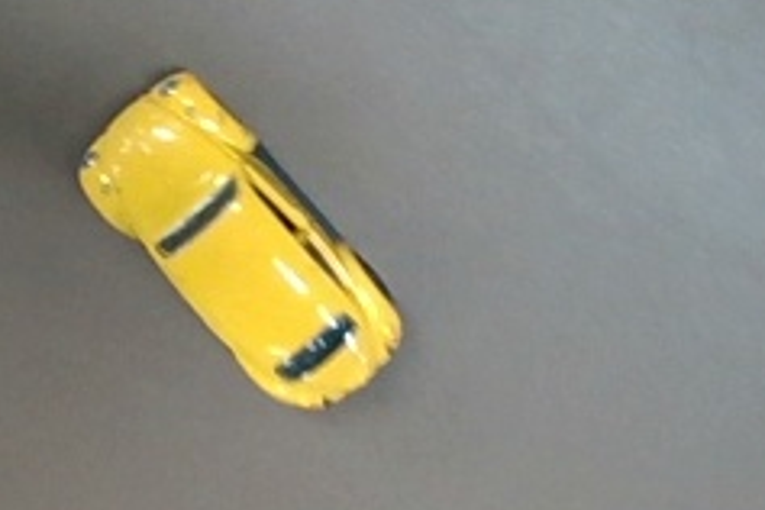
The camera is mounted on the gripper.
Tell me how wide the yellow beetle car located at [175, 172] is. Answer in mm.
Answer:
Close to 43 millimeters.
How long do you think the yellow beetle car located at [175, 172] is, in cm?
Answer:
around 9.9 centimeters
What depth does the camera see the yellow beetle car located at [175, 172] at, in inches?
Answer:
It's 13.2 inches away.
